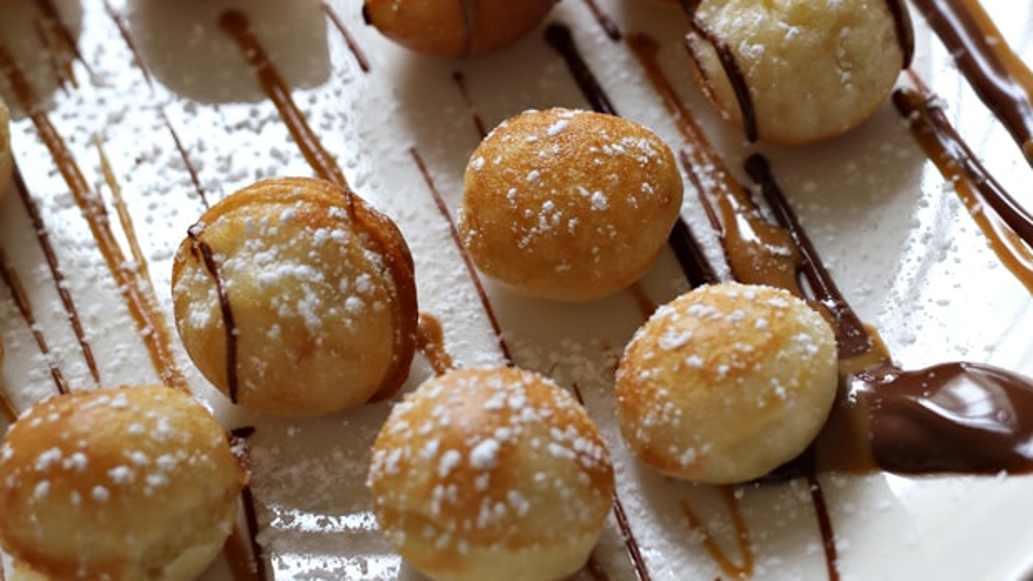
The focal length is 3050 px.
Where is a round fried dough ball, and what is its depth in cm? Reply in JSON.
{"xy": [492, 480], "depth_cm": 50.4}
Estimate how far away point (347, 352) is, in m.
0.529
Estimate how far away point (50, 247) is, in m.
0.570
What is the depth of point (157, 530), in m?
0.507
